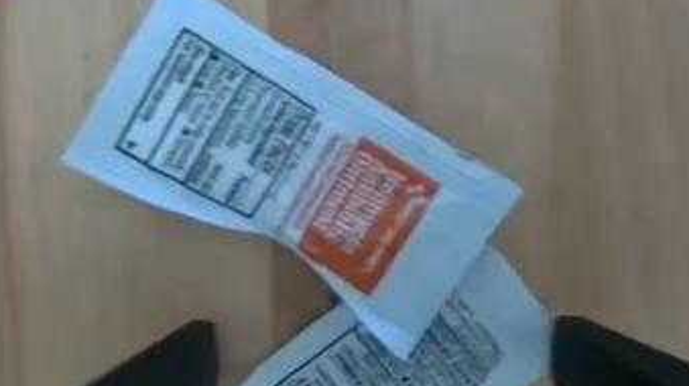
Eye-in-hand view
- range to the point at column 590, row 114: 108mm
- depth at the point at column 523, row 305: 110mm
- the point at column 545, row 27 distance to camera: 106mm
